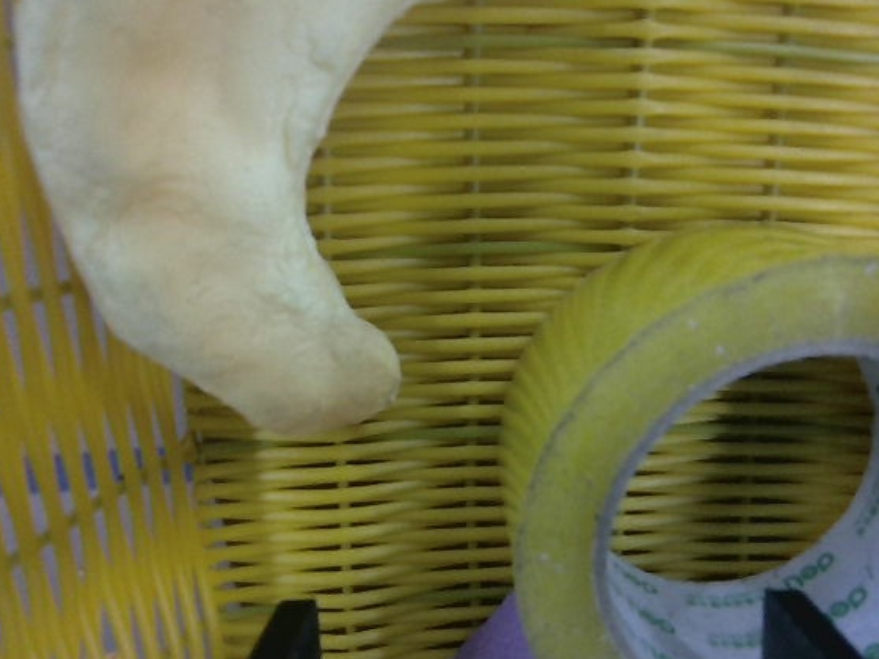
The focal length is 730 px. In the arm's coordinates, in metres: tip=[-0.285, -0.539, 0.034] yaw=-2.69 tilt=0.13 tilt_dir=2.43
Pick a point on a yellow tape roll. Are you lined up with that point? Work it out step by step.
Yellow tape roll: pixel (605, 363)
Spot straight below the gripper: (537, 614)
Gap right in the picture: about 0.010 m
Gap up in the picture: about 0.062 m
Picture right, in the arm's axes = (cos(yaw), sin(yaw)) = (cos(-2.69), sin(-2.69)) = (-0.900, -0.436)
Picture up, in the arm's axes = (-sin(yaw), cos(yaw)) = (0.436, -0.900)
Move = gap right * picture right + gap up * picture up = 0.010 * (-0.900, -0.436) + 0.062 * (0.436, -0.900) = (0.018, -0.060) m
Target = tip + move = (-0.285, -0.539) + (0.018, -0.060) = (-0.267, -0.599) m
Distance to move = sqrt(0.018^2 + (-0.060)^2) = 0.063 m
Lined up (within 0.02 m)? 0.063 >= 0.02, so no
